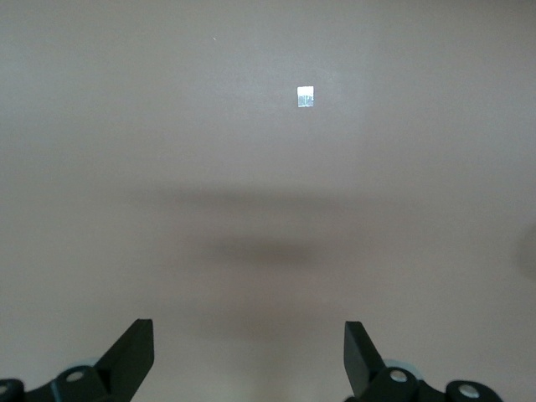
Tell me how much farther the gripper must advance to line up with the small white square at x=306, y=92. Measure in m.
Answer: 0.360 m
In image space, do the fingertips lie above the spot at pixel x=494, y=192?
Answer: no
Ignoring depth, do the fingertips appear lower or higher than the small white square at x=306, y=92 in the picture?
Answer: lower
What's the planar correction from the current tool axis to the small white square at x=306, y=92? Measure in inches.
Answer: right 2.6 in; up 8.1 in
